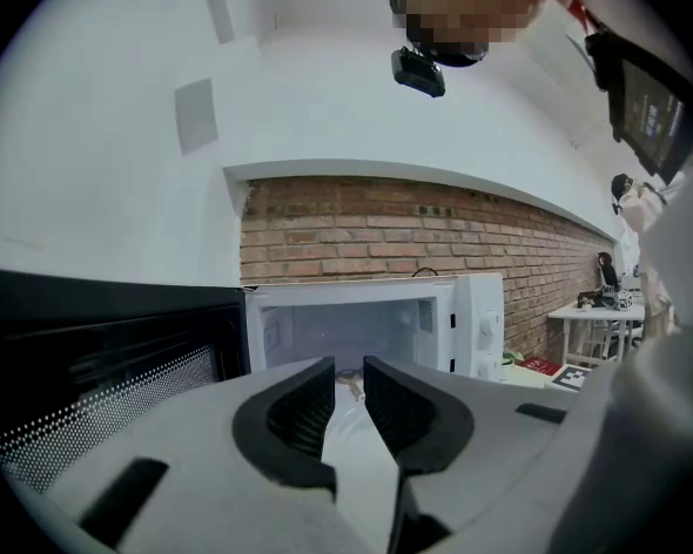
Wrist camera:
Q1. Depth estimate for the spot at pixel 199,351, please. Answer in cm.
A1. 14

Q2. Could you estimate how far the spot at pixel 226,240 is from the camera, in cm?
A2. 53

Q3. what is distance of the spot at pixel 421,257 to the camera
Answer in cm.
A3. 67

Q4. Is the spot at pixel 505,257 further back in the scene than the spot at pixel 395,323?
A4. Yes.

